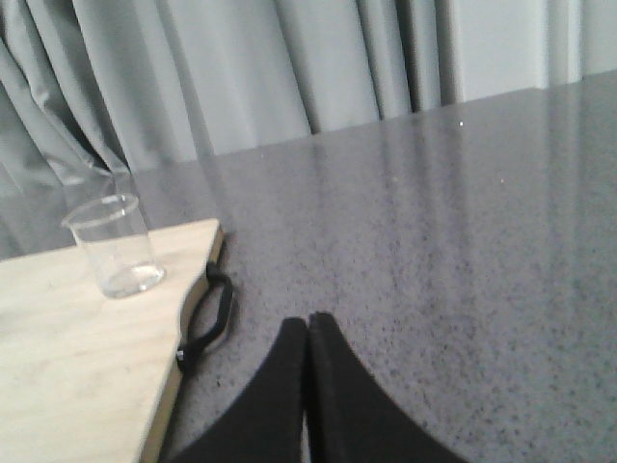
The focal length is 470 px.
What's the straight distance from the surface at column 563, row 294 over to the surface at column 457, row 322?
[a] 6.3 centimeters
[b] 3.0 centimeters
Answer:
[a]
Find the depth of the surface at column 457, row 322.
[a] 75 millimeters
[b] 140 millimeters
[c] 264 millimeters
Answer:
[c]
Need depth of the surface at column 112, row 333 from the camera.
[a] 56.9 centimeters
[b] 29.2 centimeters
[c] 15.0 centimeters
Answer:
[b]
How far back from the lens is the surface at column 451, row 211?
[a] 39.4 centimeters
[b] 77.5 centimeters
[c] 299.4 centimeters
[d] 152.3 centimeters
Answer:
[a]
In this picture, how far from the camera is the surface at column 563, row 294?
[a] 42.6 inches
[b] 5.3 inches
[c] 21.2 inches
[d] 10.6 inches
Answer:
[d]
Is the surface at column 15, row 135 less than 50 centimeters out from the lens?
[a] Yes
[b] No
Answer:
[b]
